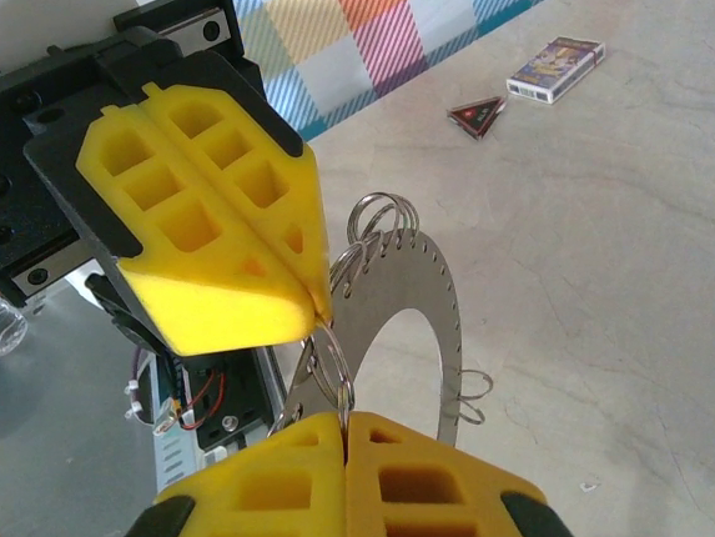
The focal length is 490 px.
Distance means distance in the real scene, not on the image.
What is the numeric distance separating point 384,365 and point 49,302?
512mm

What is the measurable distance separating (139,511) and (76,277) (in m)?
0.21

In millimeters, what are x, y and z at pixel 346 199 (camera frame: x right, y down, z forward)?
(-13, -79, 558)

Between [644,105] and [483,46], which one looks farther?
[483,46]

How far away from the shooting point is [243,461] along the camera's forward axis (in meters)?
0.07

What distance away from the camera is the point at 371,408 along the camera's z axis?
0.39 m

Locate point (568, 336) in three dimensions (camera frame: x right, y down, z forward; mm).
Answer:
(155, 50, 368)

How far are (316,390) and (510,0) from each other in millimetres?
756

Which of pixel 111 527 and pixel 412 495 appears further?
pixel 111 527

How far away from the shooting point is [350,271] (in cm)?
13.4

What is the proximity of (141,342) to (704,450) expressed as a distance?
1.284 feet

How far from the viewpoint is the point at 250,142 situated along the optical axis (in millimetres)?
110

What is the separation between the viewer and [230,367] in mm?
455

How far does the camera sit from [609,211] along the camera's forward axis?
0.42 metres

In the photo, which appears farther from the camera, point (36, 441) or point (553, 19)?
point (553, 19)

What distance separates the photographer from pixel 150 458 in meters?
0.44

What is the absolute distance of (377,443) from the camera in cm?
7.9

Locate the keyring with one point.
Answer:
(332, 362)
